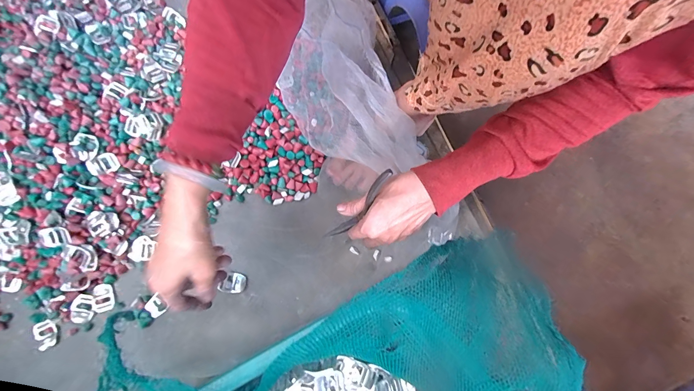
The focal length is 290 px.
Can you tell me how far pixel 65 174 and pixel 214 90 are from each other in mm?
371

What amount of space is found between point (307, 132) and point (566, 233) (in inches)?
22.56

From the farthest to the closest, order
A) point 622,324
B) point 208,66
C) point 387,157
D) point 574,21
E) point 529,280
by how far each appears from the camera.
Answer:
point 622,324, point 387,157, point 529,280, point 208,66, point 574,21

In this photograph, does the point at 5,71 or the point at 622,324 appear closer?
the point at 5,71

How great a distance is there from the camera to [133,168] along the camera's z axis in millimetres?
471

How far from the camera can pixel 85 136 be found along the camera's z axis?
447mm

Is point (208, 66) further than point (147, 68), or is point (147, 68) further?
point (147, 68)

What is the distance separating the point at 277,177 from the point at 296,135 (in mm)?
78

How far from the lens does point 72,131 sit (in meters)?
0.447

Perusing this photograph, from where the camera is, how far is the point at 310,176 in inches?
18.69

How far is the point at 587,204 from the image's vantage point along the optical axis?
2.111 feet

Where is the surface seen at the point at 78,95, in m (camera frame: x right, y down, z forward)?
(-0.416, -0.155, 0.452)

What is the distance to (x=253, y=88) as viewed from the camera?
10.74 inches

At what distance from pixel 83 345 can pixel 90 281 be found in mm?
93

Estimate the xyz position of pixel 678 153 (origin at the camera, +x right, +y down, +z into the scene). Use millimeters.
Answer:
(741, -94, 651)

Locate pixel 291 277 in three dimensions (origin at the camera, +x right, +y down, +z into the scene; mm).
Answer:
(-83, 124, 441)

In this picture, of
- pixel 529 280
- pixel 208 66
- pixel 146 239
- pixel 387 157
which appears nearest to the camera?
pixel 208 66

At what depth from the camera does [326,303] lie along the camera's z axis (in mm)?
421

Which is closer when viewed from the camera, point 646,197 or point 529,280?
point 529,280

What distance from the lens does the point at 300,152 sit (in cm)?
47.4

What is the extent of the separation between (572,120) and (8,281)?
76.2 cm

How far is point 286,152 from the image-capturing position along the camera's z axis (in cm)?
47.1

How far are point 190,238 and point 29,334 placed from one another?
40.5 centimetres
